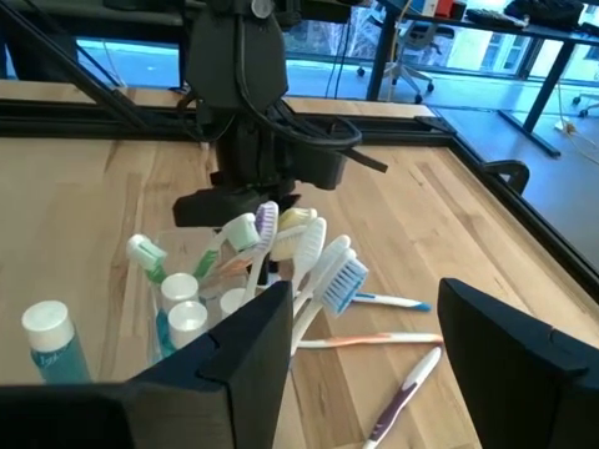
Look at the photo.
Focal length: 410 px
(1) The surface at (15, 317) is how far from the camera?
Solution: Roughly 342 mm.
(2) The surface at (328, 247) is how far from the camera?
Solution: Roughly 216 mm.
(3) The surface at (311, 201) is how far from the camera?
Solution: Roughly 516 mm.
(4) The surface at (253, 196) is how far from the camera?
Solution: Roughly 295 mm.
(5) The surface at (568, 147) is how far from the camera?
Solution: Roughly 2972 mm.
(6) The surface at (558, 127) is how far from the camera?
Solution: Roughly 3266 mm.
